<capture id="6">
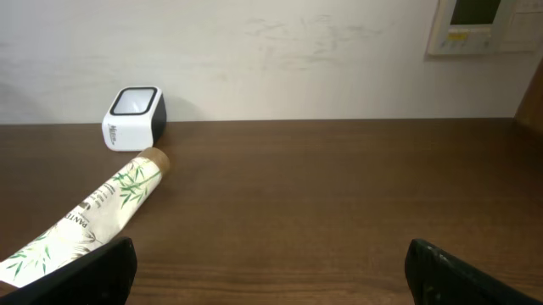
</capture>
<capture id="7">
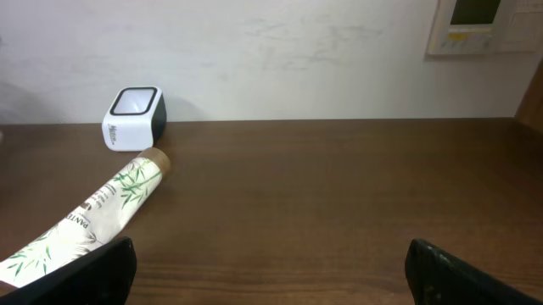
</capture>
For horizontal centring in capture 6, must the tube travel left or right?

right

